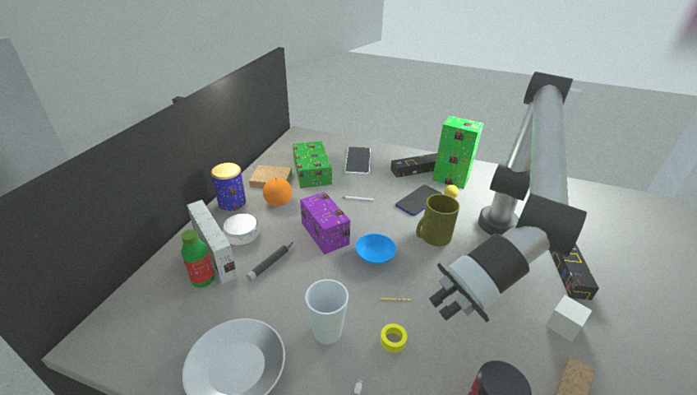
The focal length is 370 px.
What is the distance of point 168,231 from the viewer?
36.39 inches

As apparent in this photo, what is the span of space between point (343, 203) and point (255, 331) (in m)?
0.442

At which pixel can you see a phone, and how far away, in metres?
(416,200), 1.045 metres

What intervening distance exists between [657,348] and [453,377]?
40.6 centimetres

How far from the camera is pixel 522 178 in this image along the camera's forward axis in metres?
0.851

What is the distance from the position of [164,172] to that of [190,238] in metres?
0.229

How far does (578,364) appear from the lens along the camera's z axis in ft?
2.129

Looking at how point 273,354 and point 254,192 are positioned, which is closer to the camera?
point 273,354

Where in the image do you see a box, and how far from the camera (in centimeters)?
(413, 165), 114.2 centimeters

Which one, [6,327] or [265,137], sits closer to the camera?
[6,327]

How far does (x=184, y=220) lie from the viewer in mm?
971

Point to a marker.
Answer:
(268,262)

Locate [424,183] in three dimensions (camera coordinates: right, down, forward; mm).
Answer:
(228, -41, 1125)

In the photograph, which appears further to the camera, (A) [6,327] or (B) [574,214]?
(A) [6,327]

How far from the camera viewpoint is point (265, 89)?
120.9 centimetres

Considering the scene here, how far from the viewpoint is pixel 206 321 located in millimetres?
730

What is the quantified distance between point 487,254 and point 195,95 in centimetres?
75.9

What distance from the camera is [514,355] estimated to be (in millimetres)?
688

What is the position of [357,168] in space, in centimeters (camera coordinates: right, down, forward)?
(3.0, -9.1, 117.1)

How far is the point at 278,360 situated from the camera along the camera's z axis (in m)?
0.650
